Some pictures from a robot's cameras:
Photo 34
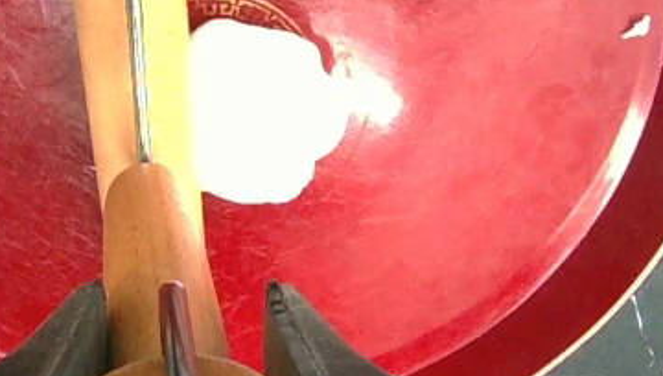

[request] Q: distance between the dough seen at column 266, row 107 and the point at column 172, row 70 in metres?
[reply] approximately 0.043 metres
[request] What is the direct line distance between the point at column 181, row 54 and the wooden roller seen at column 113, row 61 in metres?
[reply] approximately 0.018 metres
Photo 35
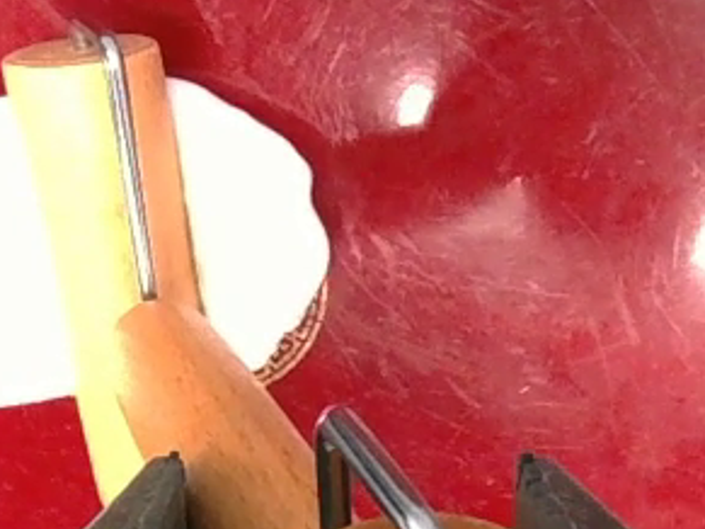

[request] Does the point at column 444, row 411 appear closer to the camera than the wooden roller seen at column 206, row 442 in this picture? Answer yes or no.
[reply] no
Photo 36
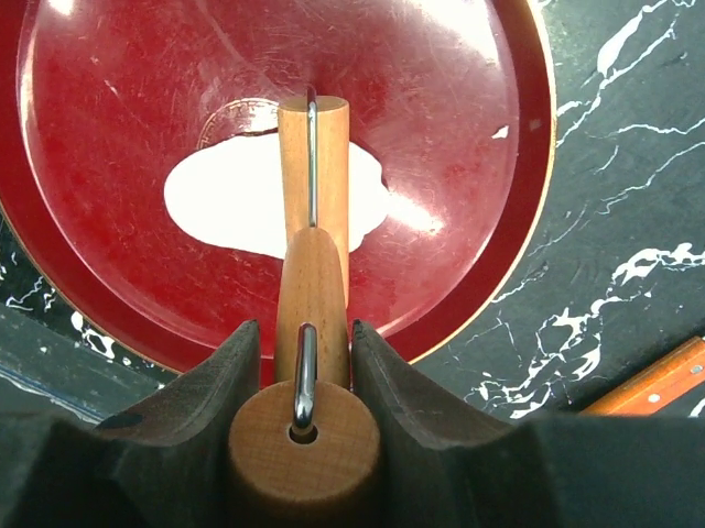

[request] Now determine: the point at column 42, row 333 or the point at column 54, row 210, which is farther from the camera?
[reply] the point at column 42, row 333
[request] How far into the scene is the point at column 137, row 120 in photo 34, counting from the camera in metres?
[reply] approximately 0.201 metres
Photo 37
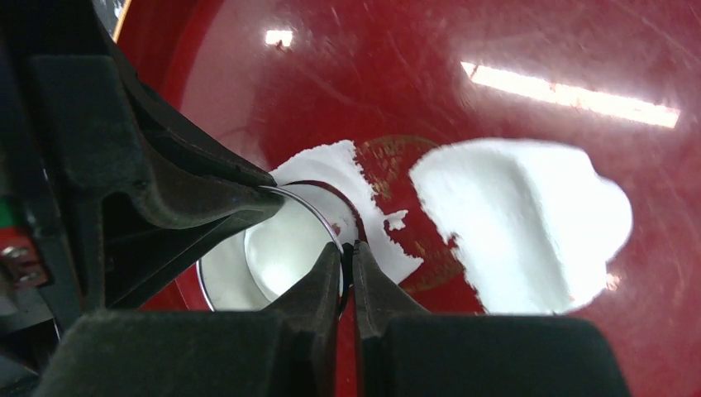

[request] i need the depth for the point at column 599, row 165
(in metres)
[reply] approximately 0.129 metres
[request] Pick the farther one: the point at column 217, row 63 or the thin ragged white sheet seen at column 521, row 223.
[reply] the point at column 217, row 63
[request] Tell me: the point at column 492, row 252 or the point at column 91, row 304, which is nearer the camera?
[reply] the point at column 91, row 304
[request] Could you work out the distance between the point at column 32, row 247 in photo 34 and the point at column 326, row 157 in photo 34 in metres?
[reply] approximately 0.111 metres
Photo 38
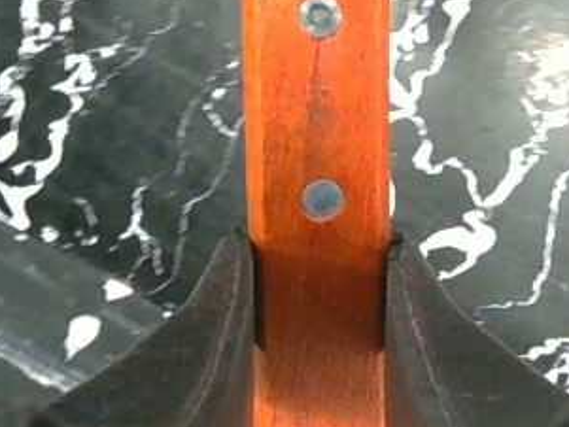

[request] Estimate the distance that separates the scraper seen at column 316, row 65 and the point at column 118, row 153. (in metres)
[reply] approximately 0.217 metres
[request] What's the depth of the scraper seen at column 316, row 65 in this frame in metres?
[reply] approximately 0.125 metres
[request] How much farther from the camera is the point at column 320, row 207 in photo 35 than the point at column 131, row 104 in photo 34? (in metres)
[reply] 0.038 metres
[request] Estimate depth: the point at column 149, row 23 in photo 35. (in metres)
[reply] approximately 0.233 metres
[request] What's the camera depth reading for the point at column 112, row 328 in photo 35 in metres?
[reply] approximately 0.209 metres
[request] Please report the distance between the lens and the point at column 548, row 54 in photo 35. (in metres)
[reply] approximately 0.214 metres
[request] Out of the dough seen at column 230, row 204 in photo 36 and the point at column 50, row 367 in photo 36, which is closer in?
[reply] the dough seen at column 230, row 204 in photo 36
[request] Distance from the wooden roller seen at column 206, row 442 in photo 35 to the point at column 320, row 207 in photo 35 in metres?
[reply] approximately 0.094 metres
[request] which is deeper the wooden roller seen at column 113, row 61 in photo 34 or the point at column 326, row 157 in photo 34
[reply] the point at column 326, row 157 in photo 34
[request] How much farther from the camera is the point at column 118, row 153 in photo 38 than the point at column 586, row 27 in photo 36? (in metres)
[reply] 0.096 metres
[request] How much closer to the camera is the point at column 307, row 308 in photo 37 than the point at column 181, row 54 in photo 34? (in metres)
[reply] 0.128 metres
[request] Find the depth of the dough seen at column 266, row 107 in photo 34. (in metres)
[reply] approximately 0.241 metres
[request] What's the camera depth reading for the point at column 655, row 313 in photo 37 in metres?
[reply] approximately 0.132 metres
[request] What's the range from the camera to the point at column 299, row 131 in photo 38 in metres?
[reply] approximately 0.129 metres
